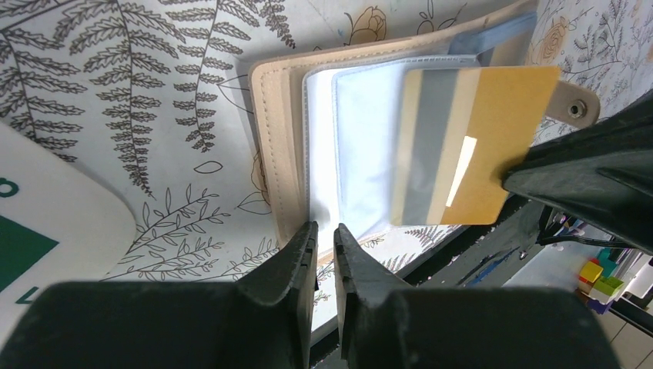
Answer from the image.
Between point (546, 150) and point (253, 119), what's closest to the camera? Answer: point (253, 119)
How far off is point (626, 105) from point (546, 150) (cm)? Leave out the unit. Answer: 32.2
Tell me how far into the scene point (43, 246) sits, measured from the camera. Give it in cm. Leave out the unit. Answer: 9.3
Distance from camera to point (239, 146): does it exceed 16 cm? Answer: No.
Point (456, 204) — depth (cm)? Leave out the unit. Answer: 16.1
